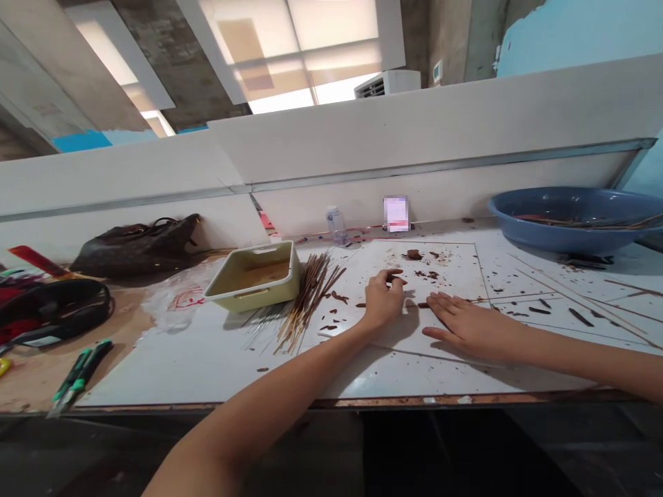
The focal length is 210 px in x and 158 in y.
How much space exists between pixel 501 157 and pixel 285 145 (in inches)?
25.10

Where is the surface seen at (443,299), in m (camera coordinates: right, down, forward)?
(0.223, 0.135, 0.396)

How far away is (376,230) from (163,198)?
803 mm

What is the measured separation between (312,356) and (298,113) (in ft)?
2.493

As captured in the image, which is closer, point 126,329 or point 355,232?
point 126,329

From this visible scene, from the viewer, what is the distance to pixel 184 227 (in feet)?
2.954

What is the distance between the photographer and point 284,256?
718 millimetres

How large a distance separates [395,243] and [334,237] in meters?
0.214

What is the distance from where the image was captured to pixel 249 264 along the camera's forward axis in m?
0.718

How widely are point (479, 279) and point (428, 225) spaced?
388mm

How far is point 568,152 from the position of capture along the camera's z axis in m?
0.534

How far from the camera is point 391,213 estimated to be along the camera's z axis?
738 mm

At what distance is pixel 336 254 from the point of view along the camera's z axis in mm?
718

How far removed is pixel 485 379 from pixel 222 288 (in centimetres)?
66.1

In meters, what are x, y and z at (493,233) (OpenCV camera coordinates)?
(0.541, -0.067, 0.636)

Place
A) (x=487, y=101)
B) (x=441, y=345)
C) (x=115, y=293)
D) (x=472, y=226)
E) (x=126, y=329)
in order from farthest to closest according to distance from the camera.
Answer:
(x=115, y=293)
(x=472, y=226)
(x=126, y=329)
(x=487, y=101)
(x=441, y=345)

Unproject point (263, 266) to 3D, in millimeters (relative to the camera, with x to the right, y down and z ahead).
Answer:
(-204, 73, 710)

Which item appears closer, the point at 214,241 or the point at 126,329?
the point at 126,329

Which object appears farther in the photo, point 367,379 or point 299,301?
point 299,301

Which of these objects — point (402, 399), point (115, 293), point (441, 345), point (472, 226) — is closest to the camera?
point (402, 399)

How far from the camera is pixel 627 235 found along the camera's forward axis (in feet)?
1.355

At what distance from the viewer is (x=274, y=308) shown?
1.763 feet

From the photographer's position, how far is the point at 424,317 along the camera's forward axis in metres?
0.392
